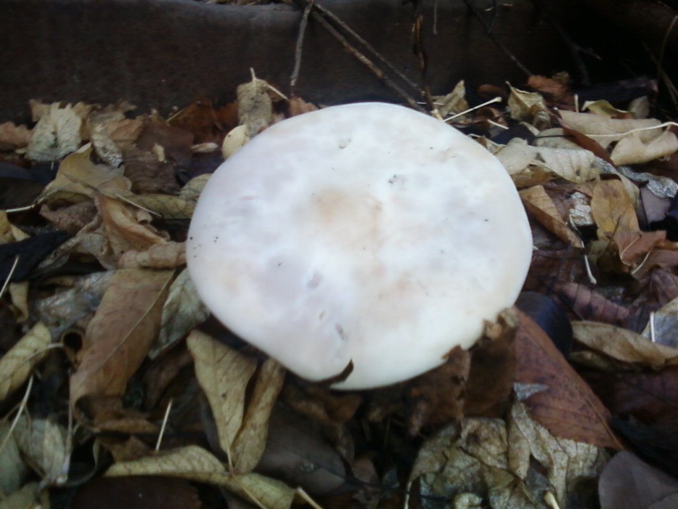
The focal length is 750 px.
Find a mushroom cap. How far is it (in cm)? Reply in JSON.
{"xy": [358, 244], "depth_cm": 23.3}
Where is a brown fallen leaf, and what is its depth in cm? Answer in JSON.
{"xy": [120, 332], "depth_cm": 26.8}
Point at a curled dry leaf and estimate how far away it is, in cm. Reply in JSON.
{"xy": [232, 399], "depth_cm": 25.3}
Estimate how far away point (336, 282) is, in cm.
22.7
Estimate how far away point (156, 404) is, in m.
0.269
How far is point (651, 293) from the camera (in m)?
0.303
